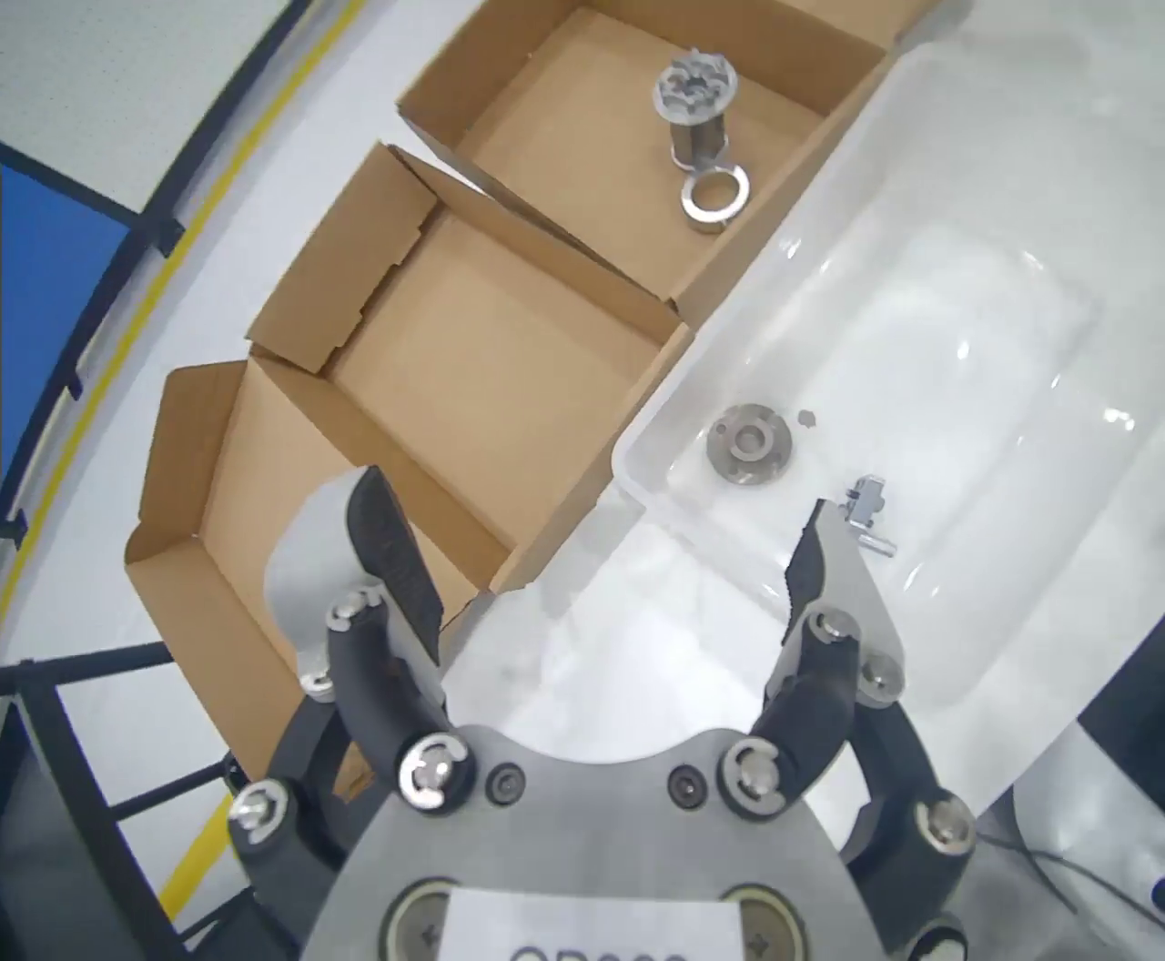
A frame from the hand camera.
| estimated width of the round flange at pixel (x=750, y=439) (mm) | 55 |
